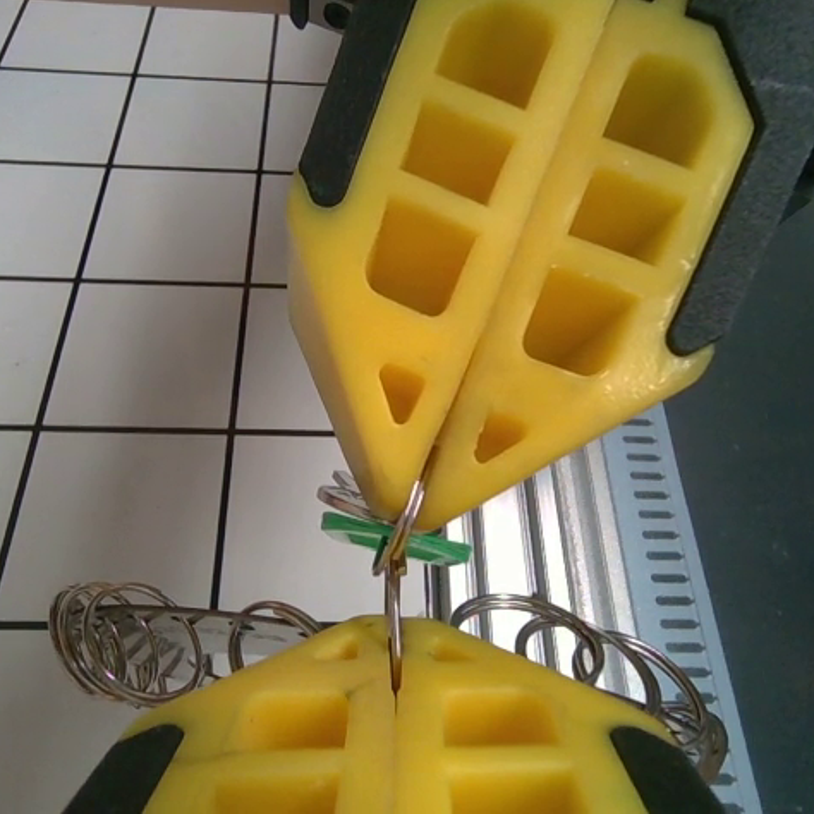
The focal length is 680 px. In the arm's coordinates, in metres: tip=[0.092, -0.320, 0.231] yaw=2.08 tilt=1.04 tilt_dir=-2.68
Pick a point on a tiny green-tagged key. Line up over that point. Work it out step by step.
Tiny green-tagged key: at (430, 548)
Spot straight below the gripper: (343, 778)
Gap right in the picture ~ 0.007 m
Gap up in the picture ~ 0.016 m
Picture right, in the arm's axes = (cos(yaw), sin(yaw)) = (cos(2.08), sin(2.08)) = (-0.487, 0.873)
Picture up, in the arm's axes = (-sin(yaw), cos(yaw)) = (-0.873, -0.487)
Move = gap right * picture right + gap up * picture up = 0.007 * (-0.487, 0.873) + 0.016 * (-0.873, -0.487) = (-0.017, -0.002) m
Target = tip + move = (0.092, -0.320) + (-0.017, -0.002) = (0.075, -0.322) m
Length of the move = sqrt((-0.017)**2 + (-0.002)**2) = 0.017 m
Lined up to begin with (within 0.02 m)? 0.017 < 0.02, so yes
